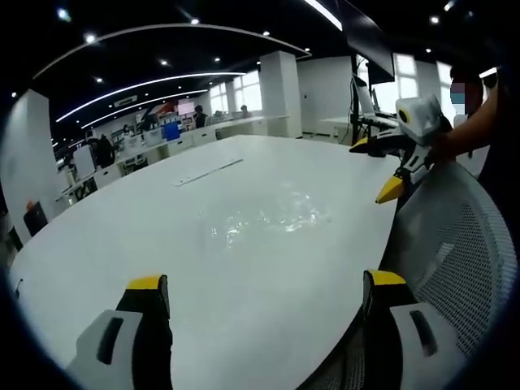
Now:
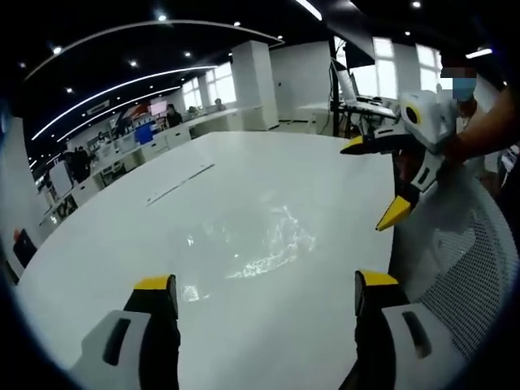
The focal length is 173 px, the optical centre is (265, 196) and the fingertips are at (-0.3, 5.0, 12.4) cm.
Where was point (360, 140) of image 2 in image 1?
[365, 140]
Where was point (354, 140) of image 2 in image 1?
[360, 141]
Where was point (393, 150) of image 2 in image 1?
[394, 149]
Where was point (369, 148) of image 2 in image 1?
[372, 147]
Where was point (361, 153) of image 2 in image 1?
[366, 151]
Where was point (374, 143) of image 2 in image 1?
[377, 143]
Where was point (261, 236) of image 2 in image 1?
[278, 218]
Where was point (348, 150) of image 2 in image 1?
[356, 149]
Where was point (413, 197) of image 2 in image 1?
[405, 175]
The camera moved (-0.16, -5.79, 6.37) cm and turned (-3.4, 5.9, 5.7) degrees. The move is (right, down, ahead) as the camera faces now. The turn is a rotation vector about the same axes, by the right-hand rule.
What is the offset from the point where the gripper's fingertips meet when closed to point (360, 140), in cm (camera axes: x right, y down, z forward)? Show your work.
Same point in image 1: (365, 140)
Lens distortion: too large to triangulate
Estimated depth ≈ 25.5 cm
Right of the camera ≈ 16.5 cm
Down from the camera ≈ -9.7 cm
Offset = (right, down, depth) - fingertips = (16.5, -9.7, 25.5) - (-0.3, 5.0, 12.4) = (16.8, -14.7, 13.1) cm
Is that point where the fingertips would close? no
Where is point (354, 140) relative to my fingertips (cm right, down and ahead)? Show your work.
Same point in image 1: (360, 141)
Lens distortion: too large to triangulate
Estimated depth ≈ 26.3 cm
Right of the camera ≈ 15.7 cm
Down from the camera ≈ -9.7 cm
Offset = (right, down, depth) - fingertips = (15.7, -9.7, 26.3) - (-0.3, 5.0, 12.4) = (16.0, -14.7, 13.9) cm
Is that point where the fingertips would close? no
